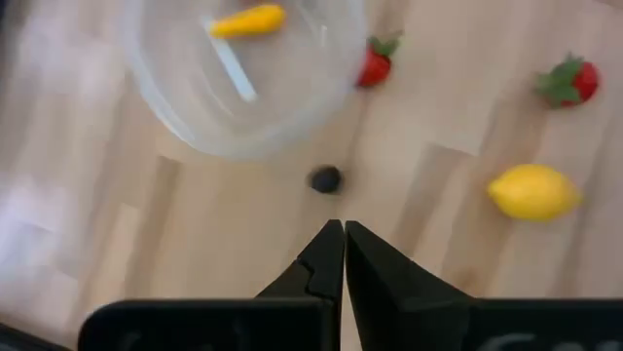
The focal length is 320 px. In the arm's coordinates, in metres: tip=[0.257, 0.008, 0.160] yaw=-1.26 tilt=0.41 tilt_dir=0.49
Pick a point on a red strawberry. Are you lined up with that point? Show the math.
Red strawberry: pixel (568, 86)
Spot straight below the gripper: (341, 210)
Error right in the picture ≈ 0.172 m
Error up in the picture ≈ 0.095 m
Picture right, in the arm's axes = (cos(yaw), sin(yaw)) = (cos(-1.26), sin(-1.26)) = (0.306, -0.952)
Picture up, in the arm's axes = (-sin(yaw), cos(yaw)) = (0.952, 0.306)
Move = error right × picture right + error up × picture up = 0.172 × (0.306, -0.952) + 0.095 × (0.952, 0.306) = (0.143, -0.135) m
Goal = tip + move = (0.257, 0.008) + (0.143, -0.135) = (0.400, -0.127) m
Distance to move = √(0.143² + (-0.135)²) = 0.197 m
Lined up (within 0.02 m)? 0.197 ≥ 0.02, so no
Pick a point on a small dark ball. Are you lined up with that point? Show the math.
Small dark ball: pixel (325, 176)
Spot straight below the gripper: (341, 210)
Error right in the picture ≈ -0.013 m
Error up in the picture ≈ 0.028 m
Picture right, in the arm's axes = (cos(yaw), sin(yaw)) = (cos(-1.26), sin(-1.26)) = (0.306, -0.952)
Picture up, in the arm's axes = (-sin(yaw), cos(yaw)) = (0.952, 0.306)
Move = error right × picture right + error up × picture up = -0.013 × (0.306, -0.952) + 0.028 × (0.952, 0.306) = (0.023, 0.021) m
Goal = tip + move = (0.257, 0.008) + (0.023, 0.021) = (0.280, 0.029) m
Distance to move = √(0.023² + 0.021²) = 0.031 m
Lined up (within 0.02 m)? 0.031 ≥ 0.02, so no
